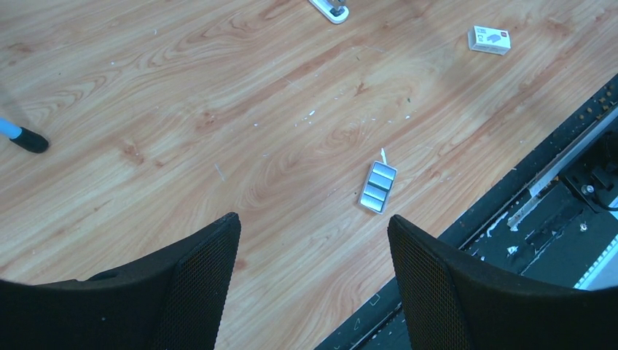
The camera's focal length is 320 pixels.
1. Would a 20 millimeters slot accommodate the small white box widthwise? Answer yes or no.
No.
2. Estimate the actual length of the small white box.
Around 59 millimeters.
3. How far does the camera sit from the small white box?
Around 442 millimeters.
